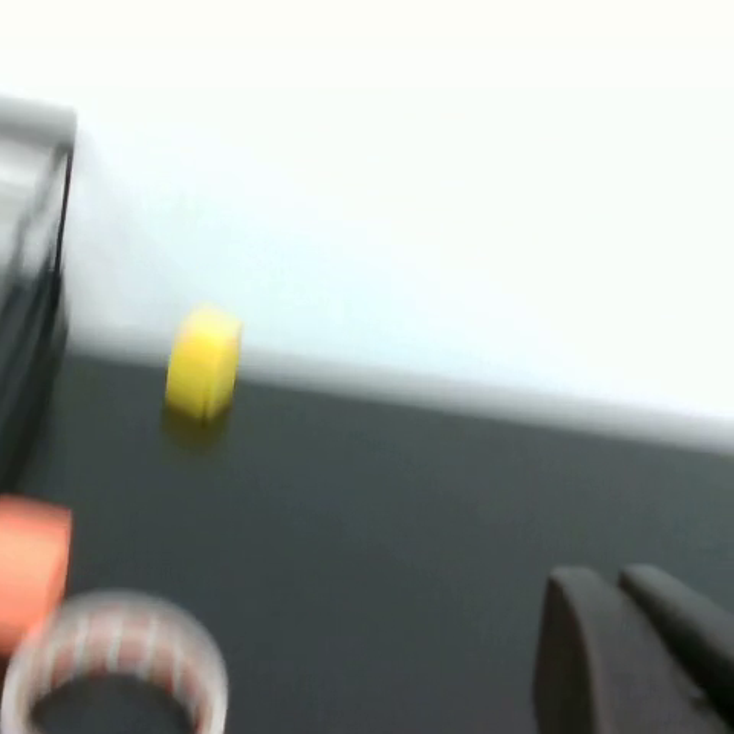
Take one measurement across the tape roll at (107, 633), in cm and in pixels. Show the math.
Real span: about 10.4 cm
Opposite edges: (11, 662), (224, 662)
Apparent span = 224 - 11 = 213 px
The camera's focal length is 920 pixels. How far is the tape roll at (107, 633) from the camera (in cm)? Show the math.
Distance from the camera = focal length * real span / apparent span = 920 * 10.4 / 213 = 44.9 cm
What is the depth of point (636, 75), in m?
0.60
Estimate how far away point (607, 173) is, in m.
0.63
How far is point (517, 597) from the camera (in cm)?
53.4
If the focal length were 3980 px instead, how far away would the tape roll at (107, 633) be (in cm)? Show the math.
Distance from the camera = focal length * real span / apparent span = 3980 * 10.4 / 213 = 194.3 cm
